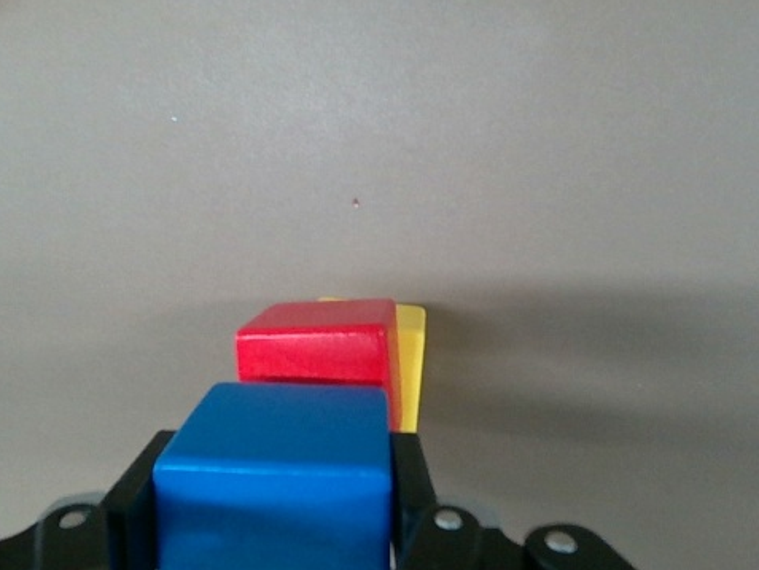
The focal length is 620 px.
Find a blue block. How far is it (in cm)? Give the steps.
Pixel: (271, 481)
Edges: (158, 502), (390, 502)
Apparent size = 390 - 158 = 232 px
Real size ≈ 4.7 cm
Distance from the camera = focal length · real size / apparent size = 620 · 4.7 / 232 = 12.6 cm
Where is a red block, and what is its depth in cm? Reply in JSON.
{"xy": [338, 341], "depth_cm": 18.1}
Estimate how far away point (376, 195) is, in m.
0.283
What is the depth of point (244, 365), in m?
0.191
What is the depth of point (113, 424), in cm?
31.5
